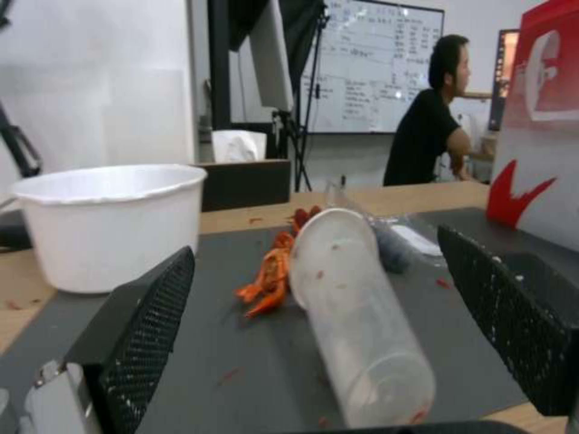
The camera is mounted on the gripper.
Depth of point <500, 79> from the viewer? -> 138.5 centimeters
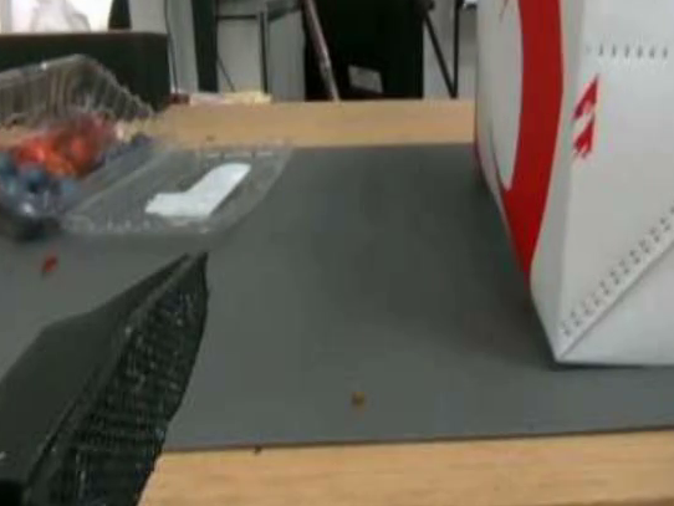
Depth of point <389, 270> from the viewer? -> 33.7 centimeters
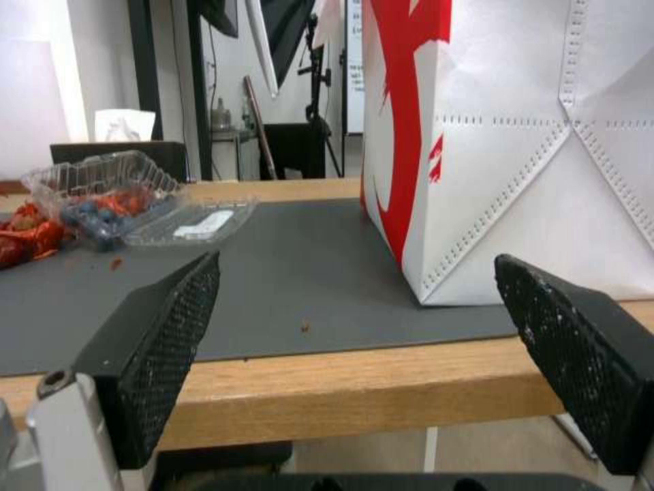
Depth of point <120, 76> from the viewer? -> 88.4 centimeters
